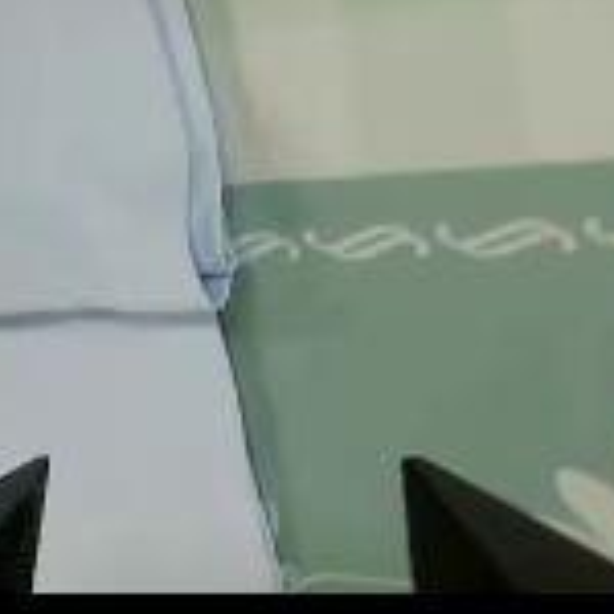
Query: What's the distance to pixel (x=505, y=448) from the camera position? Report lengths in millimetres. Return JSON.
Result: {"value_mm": 280}
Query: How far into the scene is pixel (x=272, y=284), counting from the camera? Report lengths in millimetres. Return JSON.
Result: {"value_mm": 280}
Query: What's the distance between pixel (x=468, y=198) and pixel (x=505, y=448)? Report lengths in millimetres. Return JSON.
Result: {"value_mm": 77}
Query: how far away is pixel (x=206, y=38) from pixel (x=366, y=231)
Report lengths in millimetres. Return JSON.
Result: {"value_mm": 68}
